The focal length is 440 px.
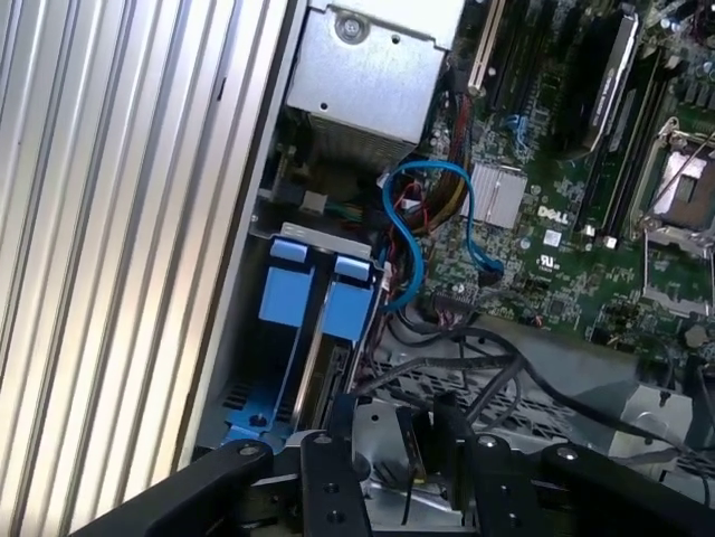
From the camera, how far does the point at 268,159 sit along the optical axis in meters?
0.213

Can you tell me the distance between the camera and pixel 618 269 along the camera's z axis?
0.368 m

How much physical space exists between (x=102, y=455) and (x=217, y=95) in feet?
1.020

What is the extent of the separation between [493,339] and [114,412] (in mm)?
322

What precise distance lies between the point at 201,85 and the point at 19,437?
0.321 meters

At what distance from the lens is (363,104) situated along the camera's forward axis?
0.647 feet

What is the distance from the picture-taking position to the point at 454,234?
352mm

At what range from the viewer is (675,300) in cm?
33.7

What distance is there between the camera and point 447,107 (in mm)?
294

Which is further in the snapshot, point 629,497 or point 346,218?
point 346,218

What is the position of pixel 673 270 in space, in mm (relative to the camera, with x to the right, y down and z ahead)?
(268, -4, 370)

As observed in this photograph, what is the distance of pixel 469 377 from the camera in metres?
0.369

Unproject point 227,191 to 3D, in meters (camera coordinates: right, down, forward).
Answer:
(-0.103, -0.066, 0.353)

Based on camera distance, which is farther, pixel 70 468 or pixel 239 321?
pixel 70 468

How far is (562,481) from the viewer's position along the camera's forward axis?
0.344ft

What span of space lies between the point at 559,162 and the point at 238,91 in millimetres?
260

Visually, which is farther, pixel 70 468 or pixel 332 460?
pixel 70 468
